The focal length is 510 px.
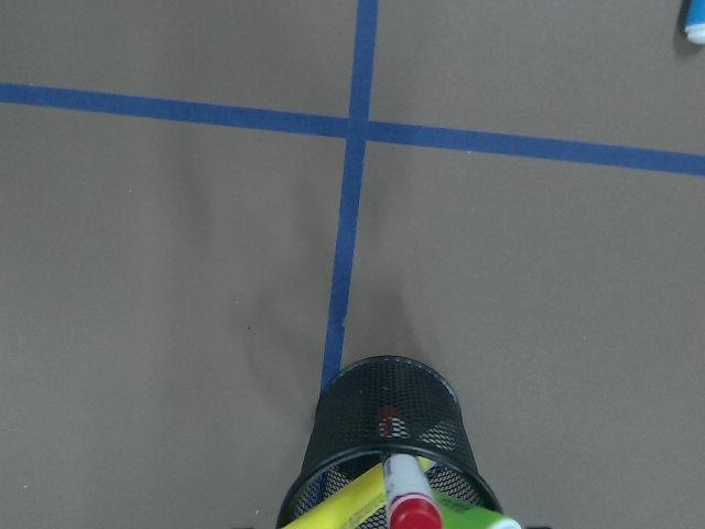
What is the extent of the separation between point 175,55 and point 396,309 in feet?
0.567

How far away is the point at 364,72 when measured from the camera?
9.99 inches

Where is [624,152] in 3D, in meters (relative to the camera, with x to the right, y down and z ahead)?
(0.135, -0.057, 0.255)

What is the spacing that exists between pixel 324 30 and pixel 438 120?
0.072m

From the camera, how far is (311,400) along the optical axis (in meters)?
0.291

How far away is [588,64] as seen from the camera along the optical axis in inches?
9.73

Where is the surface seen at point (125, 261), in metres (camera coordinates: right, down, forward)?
(-0.125, -0.003, 0.280)

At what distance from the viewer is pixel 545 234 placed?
0.265 metres

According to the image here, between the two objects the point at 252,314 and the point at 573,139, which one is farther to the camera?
the point at 252,314

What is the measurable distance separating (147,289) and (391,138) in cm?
15.6

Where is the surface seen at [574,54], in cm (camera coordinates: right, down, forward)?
(10.7, -10.3, 24.7)

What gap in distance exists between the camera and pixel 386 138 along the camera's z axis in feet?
0.852

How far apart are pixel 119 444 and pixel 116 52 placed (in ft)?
0.722

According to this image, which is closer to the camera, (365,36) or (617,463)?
(365,36)

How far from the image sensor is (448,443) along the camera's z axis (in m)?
0.215

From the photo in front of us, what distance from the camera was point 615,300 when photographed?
0.886 feet

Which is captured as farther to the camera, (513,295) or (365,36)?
(513,295)

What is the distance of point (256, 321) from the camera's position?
0.283 m

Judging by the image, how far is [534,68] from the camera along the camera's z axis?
0.249m

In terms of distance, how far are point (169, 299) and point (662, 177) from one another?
10.48 inches

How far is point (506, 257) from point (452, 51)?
10.7 cm
